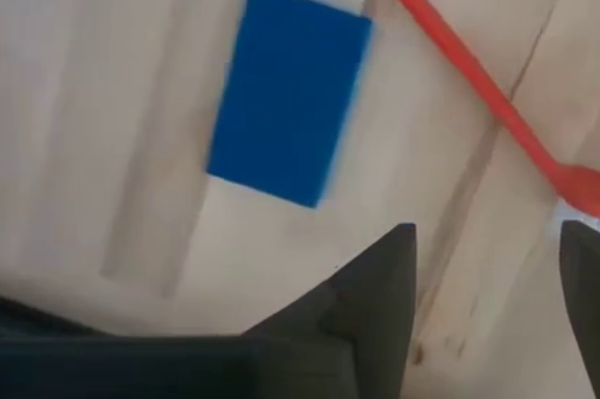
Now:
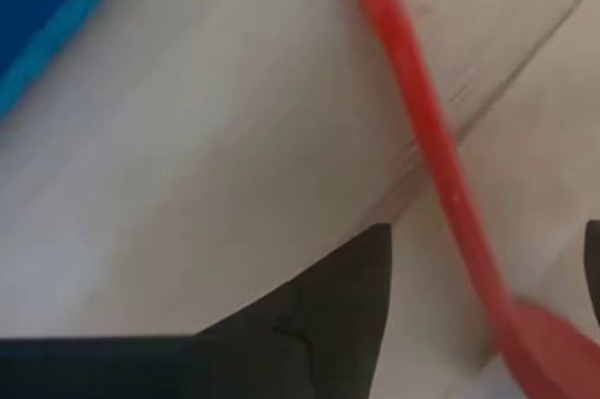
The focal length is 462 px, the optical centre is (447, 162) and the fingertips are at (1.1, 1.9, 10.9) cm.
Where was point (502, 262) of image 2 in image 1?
[551, 150]
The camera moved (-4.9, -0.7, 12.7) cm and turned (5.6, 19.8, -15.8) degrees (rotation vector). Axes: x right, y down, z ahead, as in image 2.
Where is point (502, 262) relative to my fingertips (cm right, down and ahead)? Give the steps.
Same point in image 1: (551, 150)
Lens distortion: small
Without the rotation = (551, 150) rotated by (-5.6, -19.8, 15.8) degrees = (384, 201)
Shift in x = 384 − 502 = -118 px
Pixels from centre = 384 − 447 = -63 px
Depth = (focal length × move right − pixels from centre × move ahead) / shift = (462 × (-4.9) − (-63) × 12.7) / (-118) = (-2263.8 − (-800.1)) / (-118) = -1463.7 / (-118) = 12.4 cm
Right of the camera = (x − centre x) × depth / focal length = (502 − 447) × 12.4 / 462 = 1.5 cm
Down from the camera = (y − centre y) × depth / focal length = (262 − 162) × 12.4 / 462 = 2.7 cm
From the fingertips = (right, down, depth) − fingertips = (1.5, 2.7, 12.4) − (1.1, 1.9, 10.9) = (0.4, 0.8, 1.5) cm
Is that point where the fingertips would close? maybe
